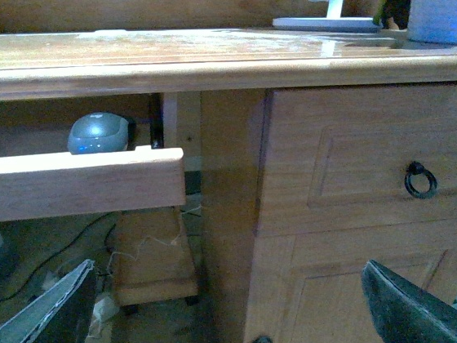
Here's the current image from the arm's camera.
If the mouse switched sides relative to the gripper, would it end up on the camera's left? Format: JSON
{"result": "no"}
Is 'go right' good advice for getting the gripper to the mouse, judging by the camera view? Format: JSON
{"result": "no"}
